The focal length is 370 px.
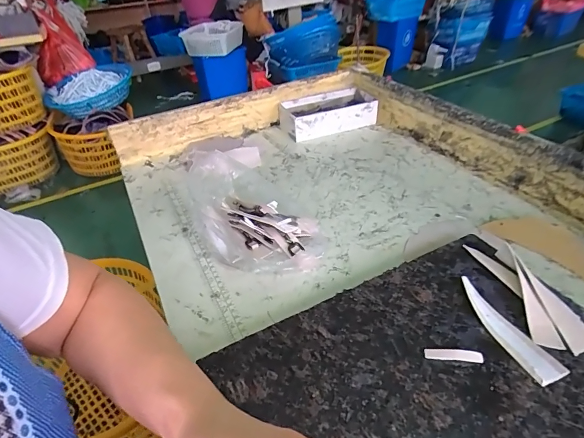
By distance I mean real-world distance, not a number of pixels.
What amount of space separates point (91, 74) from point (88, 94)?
132 millimetres

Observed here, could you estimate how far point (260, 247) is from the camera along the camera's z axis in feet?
1.614

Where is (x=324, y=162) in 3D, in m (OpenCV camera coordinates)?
(0.060, -0.102, 0.666)

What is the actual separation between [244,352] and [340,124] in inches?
21.41

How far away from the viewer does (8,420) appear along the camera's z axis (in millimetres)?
182

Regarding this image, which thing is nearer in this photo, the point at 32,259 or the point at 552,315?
the point at 32,259

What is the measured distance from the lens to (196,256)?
19.40 inches

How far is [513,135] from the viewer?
0.550 m

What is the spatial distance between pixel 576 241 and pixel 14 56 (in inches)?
100.80

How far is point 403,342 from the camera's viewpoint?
34.6 centimetres

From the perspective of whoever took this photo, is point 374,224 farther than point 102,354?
Yes

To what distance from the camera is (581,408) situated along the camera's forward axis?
28.9 centimetres

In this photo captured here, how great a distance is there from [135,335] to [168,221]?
30.0cm

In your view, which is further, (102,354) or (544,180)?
(544,180)

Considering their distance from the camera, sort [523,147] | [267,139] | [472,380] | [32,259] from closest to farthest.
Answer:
[32,259], [472,380], [523,147], [267,139]

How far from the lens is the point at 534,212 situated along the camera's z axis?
516mm

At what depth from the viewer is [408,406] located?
30.0 centimetres

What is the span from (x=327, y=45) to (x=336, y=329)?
106.59 inches

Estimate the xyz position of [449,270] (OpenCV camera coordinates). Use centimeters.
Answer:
(17.7, 5.8, 41.2)

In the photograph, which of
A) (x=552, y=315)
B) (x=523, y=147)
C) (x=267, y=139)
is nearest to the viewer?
(x=552, y=315)

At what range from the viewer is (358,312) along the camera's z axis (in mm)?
376

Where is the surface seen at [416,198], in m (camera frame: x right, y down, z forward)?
(0.192, -0.032, 0.566)

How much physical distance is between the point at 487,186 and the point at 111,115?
2167 mm
